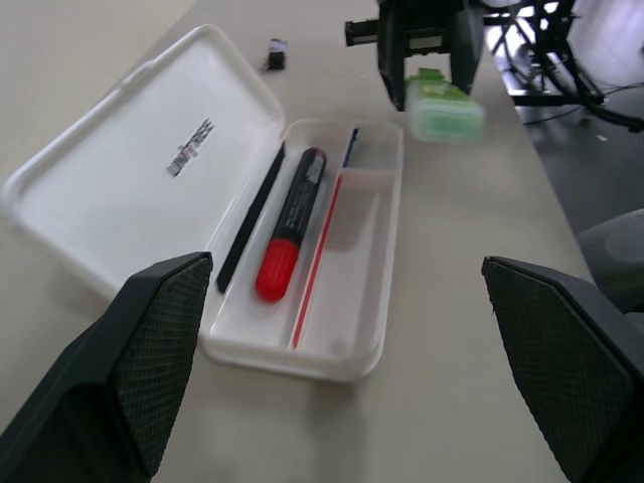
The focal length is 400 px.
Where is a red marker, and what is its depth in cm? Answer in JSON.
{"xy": [283, 251], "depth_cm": 22.0}
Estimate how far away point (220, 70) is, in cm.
26.6
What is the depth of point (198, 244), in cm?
20.4
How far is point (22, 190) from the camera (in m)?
0.147
